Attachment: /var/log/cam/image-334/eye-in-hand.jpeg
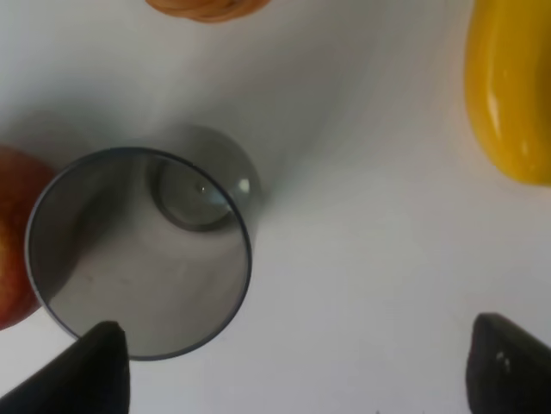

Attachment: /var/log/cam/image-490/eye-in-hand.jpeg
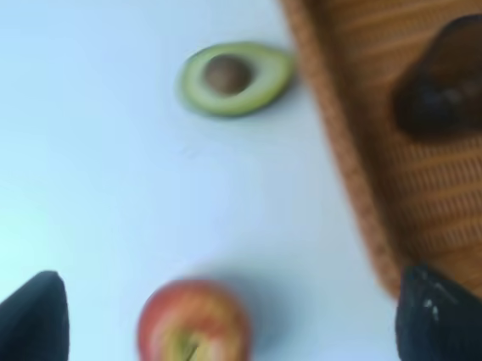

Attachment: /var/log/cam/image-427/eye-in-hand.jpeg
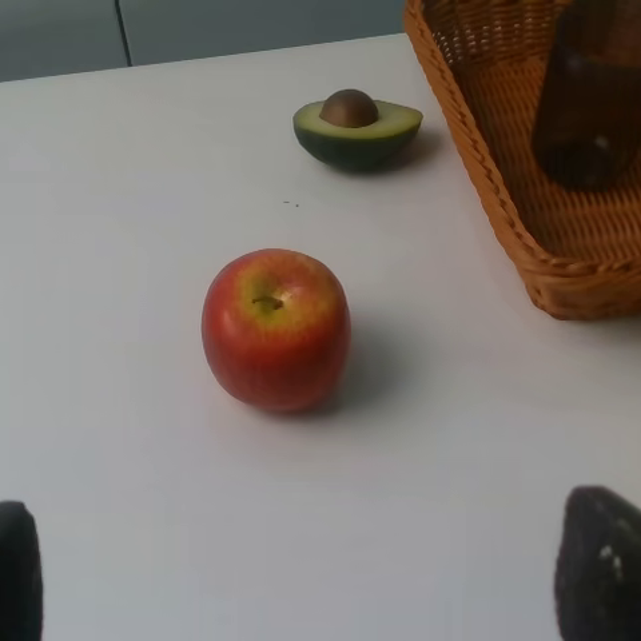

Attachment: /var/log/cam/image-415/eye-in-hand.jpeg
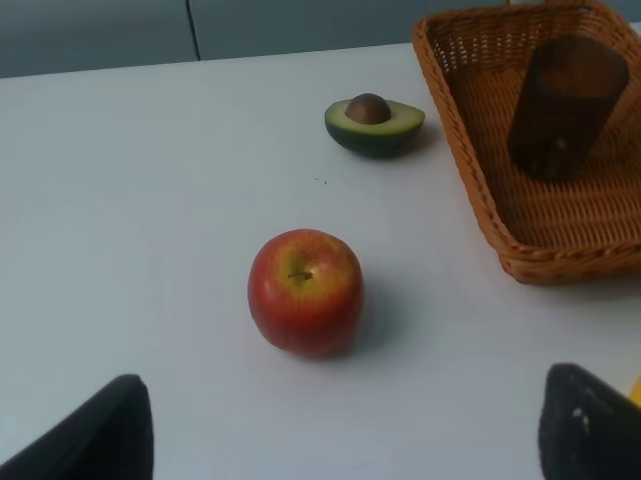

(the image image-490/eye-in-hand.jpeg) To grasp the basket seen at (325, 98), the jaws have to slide right.
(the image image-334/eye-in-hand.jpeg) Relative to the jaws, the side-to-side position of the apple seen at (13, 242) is 3.9 inches to the left.
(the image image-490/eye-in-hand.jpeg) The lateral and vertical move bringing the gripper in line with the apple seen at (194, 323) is 0.6 inches to the left and 5.6 inches down.
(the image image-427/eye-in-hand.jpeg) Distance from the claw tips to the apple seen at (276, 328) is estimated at 10.6 inches.
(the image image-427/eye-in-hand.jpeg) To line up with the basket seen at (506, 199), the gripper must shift right.
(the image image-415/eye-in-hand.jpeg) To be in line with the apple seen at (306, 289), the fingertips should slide 0.6 inches to the left.
